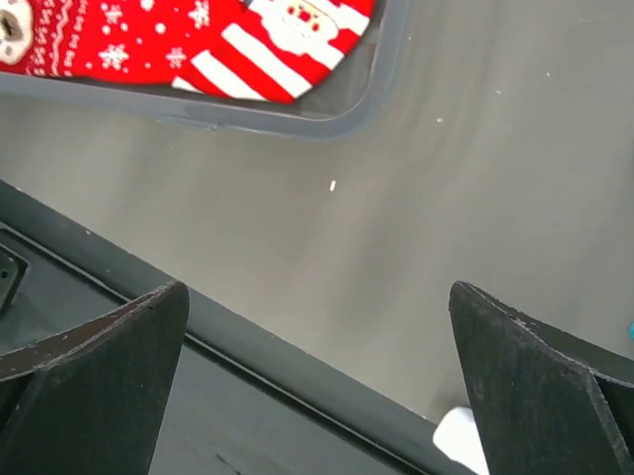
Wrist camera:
Prompt: depth of the spot at pixel [520, 113]
I need it in millimetres.
Response: 300 millimetres.

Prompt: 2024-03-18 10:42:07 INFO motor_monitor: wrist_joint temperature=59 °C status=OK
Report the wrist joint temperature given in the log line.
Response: 59 °C

Prompt: distance between the striped Santa sock at [290, 32] and the snowflake-dotted sock at [126, 26] (millimetres)?
Response: 138 millimetres.

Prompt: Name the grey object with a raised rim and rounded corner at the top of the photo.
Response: A plastic tray or bin

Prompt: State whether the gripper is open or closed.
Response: Open

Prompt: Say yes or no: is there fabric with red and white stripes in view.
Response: Yes

Prompt: Check: the striped Santa sock at [290, 32] nearer than 490 millimetres to camera? (Y/N)
Response: Y.

Prompt: From the camera, how far is the snowflake-dotted sock at [126, 26] (millimetres)?
Response: 351 millimetres.

